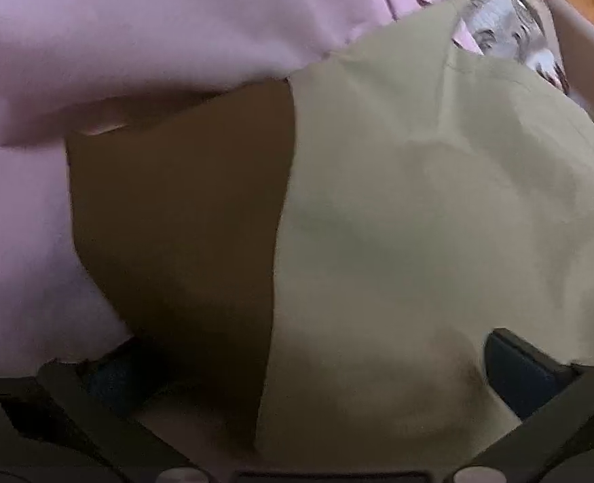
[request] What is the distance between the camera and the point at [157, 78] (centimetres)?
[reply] 14.9 centimetres
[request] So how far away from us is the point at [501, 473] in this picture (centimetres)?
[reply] 6.1 centimetres
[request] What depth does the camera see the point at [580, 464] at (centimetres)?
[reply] 5.8 centimetres
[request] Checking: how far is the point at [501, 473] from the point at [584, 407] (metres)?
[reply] 0.027 metres
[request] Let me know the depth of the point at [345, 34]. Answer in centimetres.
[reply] 23.6 centimetres
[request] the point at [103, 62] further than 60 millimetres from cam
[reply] yep
